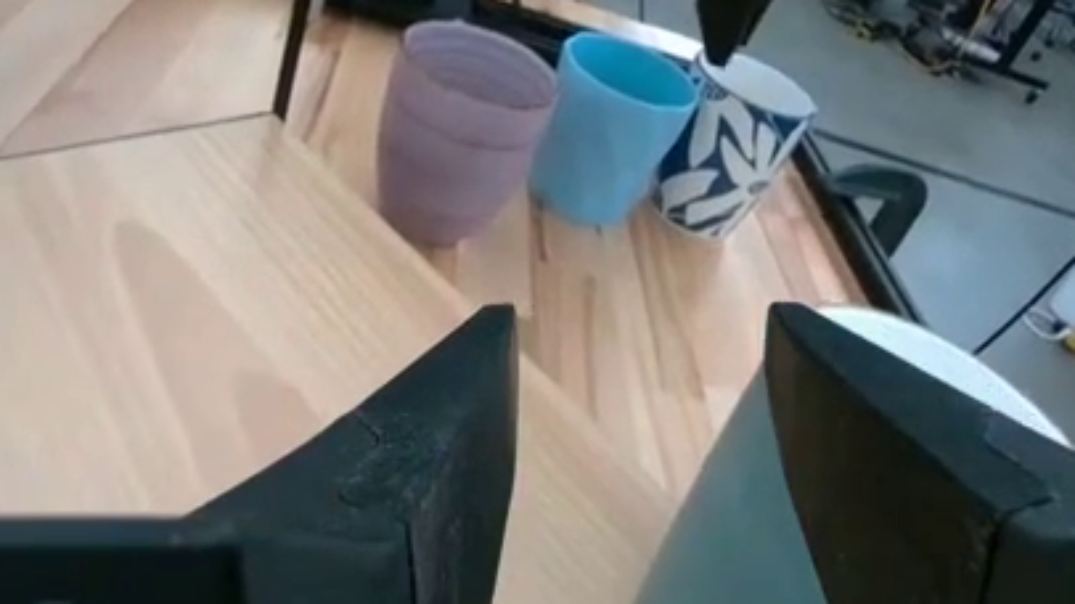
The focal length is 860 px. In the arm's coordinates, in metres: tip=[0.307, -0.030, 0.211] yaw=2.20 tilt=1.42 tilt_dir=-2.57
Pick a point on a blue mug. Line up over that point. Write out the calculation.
Blue mug: at (615, 147)
Going straight down, the gripper lands: below the image
Gap right in the image ~ 0.073 m
Gap up in the image ~ 0.374 m
Image right, in the arm's axes = (cos(yaw), sin(yaw)) = (cos(2.20), sin(2.20)) = (-0.589, 0.808)
Image up, in the arm's axes = (-sin(yaw), cos(yaw)) = (-0.808, -0.589)
Move = gap right * image right + gap up * image up = 0.073 * (-0.589, 0.808) + 0.374 * (-0.808, -0.589) = (-0.345, -0.161) m
New position = tip + move = (0.307, -0.030) + (-0.345, -0.161) = (-0.038, -0.191) m
Length of the move = sqrt((-0.345)**2 + (-0.161)**2) = 0.381 m
Lined up before moving (within 0.02 m)? 0.381 >= 0.02, so no
